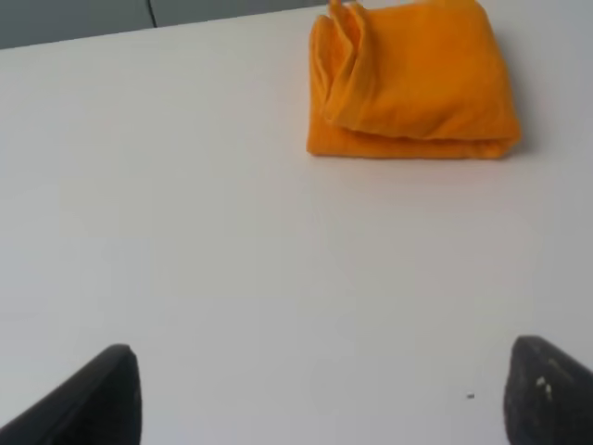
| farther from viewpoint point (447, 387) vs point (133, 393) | Point (447, 387). |
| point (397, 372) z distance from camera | 38.3 centimetres. |
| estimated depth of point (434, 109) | 45.5 centimetres. |
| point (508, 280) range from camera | 42.7 centimetres. |
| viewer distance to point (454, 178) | 48.3 centimetres. |
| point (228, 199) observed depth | 46.0 centimetres. |
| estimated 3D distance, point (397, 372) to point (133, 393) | 29.1 centimetres. |
